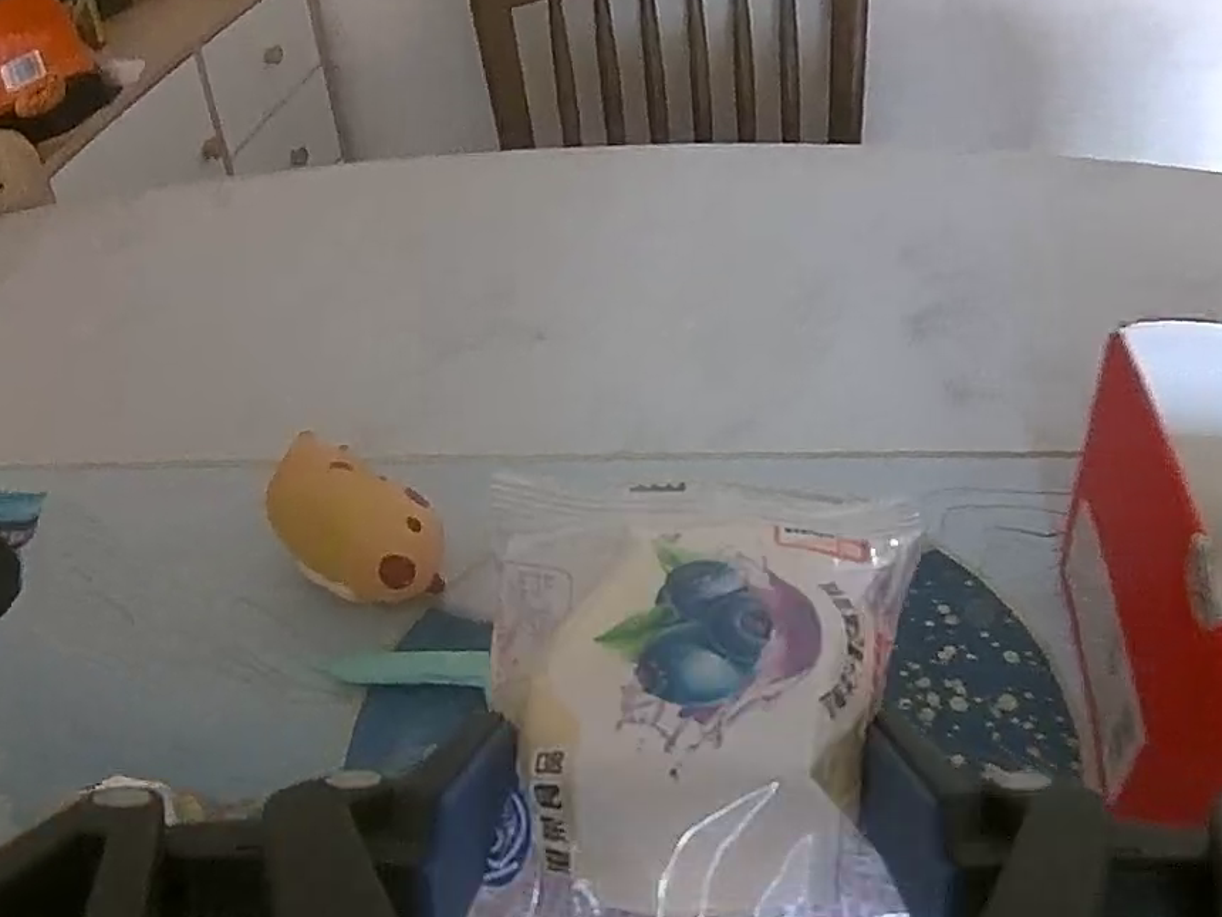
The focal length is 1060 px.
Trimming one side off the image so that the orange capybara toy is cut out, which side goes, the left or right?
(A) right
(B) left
B

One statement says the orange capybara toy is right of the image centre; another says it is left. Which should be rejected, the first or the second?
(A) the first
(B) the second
A

